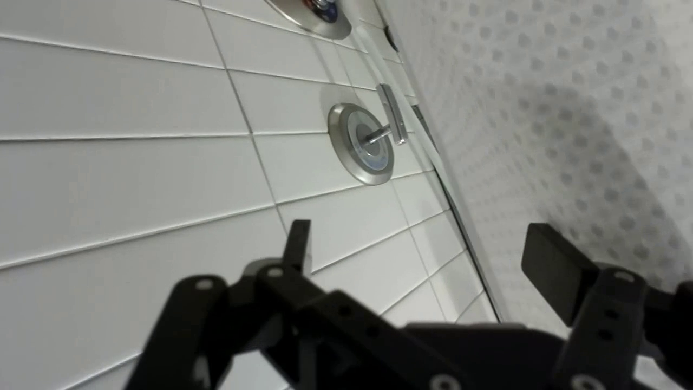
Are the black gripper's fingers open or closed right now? The gripper's fingers are open.
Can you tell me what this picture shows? A tilted view of a white tiled wall with round metal fixtures, one with a bar-shaped handle, beside a pale dotted surface, with black gripper fingers in the foreground.
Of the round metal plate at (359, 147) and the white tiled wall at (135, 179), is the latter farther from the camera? No
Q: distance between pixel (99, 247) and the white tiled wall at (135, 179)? 0.054 m
